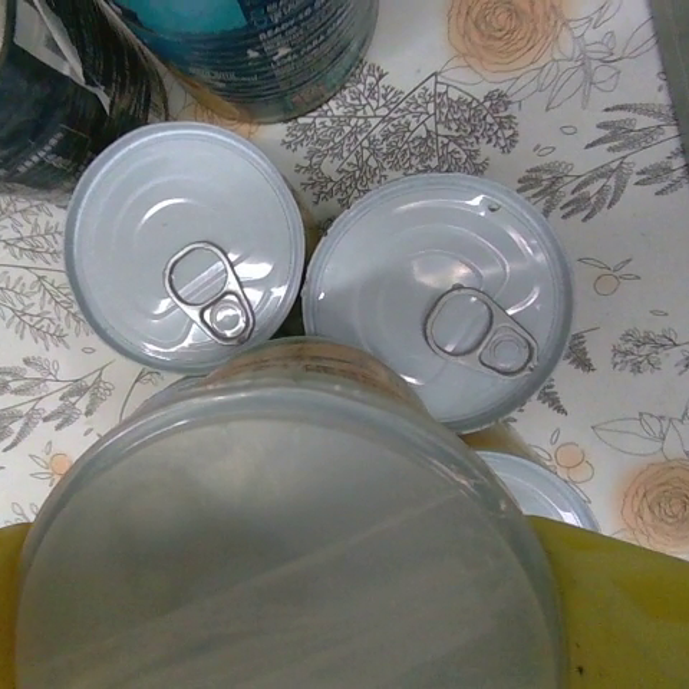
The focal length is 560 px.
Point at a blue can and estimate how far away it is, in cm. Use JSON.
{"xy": [261, 61], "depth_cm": 15.3}
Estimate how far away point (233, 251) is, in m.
0.166
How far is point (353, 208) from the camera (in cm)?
15.6
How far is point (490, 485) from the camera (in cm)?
7.4
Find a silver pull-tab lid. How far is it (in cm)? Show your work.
Pixel: (224, 316)
Edge pixels: (176, 254), (253, 331)
Size in pixels = sqrt((253 - 176)**2 + (331 - 254)**2) = 109 px
Real size ~ 3.3 cm
Distance from the camera = focal length * real size / size in pixels = 560 * 3.3 / 109 = 17.0 cm
